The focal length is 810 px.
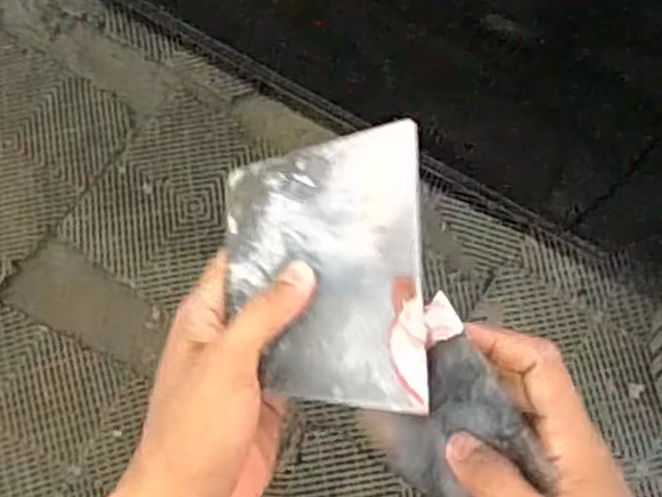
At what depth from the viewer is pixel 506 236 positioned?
159.5cm

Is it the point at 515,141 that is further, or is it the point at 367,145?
the point at 515,141

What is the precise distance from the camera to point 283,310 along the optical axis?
383 millimetres

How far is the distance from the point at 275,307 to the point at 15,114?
1.57 metres

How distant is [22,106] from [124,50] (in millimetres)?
253

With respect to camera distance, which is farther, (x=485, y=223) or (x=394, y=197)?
(x=485, y=223)

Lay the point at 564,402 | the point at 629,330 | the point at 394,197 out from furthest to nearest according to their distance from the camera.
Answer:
the point at 629,330
the point at 394,197
the point at 564,402

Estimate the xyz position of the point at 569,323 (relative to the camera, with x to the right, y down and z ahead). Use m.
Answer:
(0.461, 0.145, 1.550)

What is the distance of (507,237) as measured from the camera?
1.59 m

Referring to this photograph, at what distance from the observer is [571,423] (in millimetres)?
353

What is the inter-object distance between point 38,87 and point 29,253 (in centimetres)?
38.3

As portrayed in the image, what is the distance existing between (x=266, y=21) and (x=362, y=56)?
220 millimetres

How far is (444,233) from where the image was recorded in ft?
5.41

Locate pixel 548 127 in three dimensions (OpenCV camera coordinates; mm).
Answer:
(423, -236, 1557)

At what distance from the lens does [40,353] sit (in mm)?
1589

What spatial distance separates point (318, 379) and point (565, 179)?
126.6 centimetres

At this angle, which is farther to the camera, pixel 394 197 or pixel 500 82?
pixel 500 82

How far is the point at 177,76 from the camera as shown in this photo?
175.5 cm

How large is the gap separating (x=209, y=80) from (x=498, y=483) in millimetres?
1521

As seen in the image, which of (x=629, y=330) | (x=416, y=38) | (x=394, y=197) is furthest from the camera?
(x=416, y=38)

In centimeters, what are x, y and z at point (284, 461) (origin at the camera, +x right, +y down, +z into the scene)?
(-8.5, 38.9, 147.7)

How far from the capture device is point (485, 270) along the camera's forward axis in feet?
5.17

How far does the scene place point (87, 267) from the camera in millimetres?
1715
